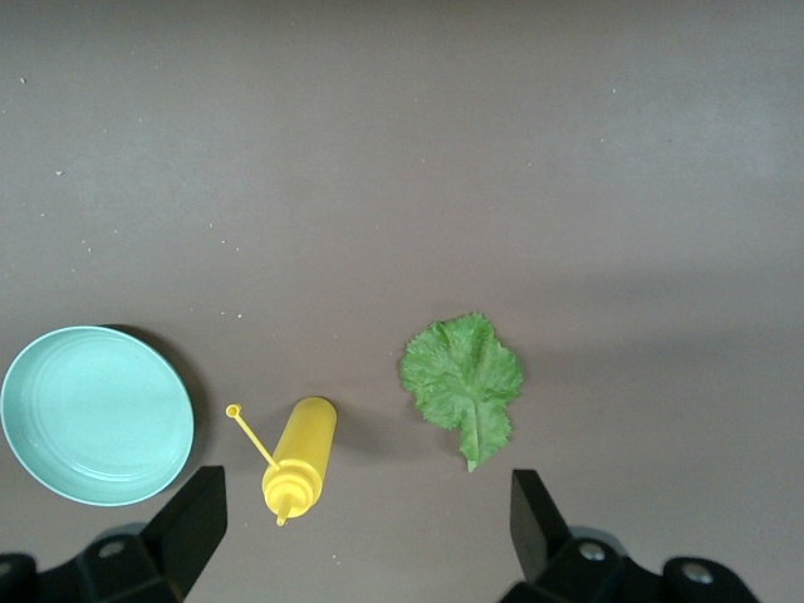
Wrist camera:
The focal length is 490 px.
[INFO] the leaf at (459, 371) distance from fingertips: 0.343 m
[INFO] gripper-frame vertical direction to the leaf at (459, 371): down
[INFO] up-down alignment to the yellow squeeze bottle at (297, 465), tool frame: down by 0.094 m
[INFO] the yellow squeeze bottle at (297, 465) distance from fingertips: 0.242 m
